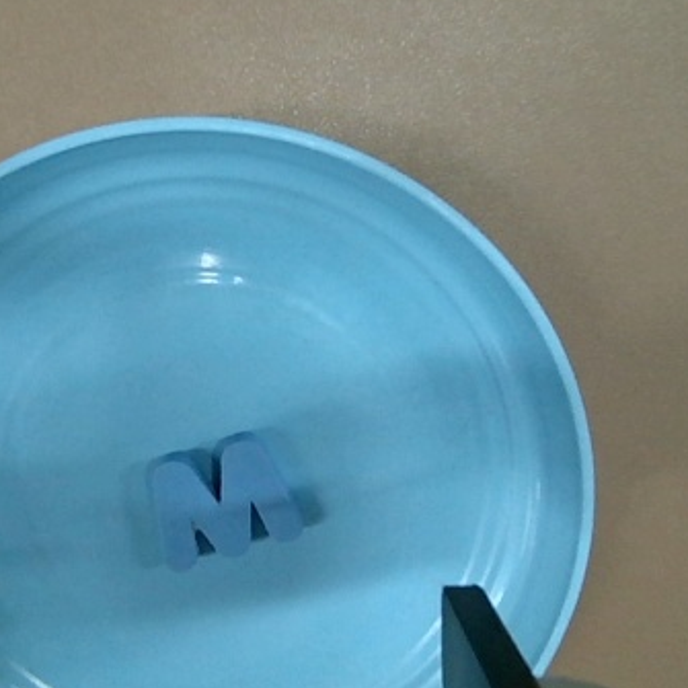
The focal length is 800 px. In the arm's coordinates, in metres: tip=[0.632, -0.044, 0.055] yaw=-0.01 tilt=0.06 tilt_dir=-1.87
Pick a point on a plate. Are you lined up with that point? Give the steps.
Plate: pixel (11, 348)
Going straight down, the gripper lands at: (221, 505)
Offset right in the picture: about -0.054 m
Offset up in the picture: about 0.041 m
Picture right, in the arm's axes = (cos(yaw), sin(yaw)) = (cos(-0.01), sin(-0.01)) = (1.000, -0.010)
Picture up, in the arm's axes = (-sin(yaw), cos(yaw)) = (0.010, 1.000)
Move = offset right * picture right + offset up * picture up = -0.054 * (1.000, -0.010) + 0.041 * (0.010, 1.000) = (-0.054, 0.042) m
New position = tip + move = (0.632, -0.044) + (-0.054, 0.042) = (0.578, -0.002) m
Length of the move = sqrt((-0.054)^2 + 0.042^2) = 0.068 m
Lined up (within 0.02 m)? 0.068 >= 0.02, so no
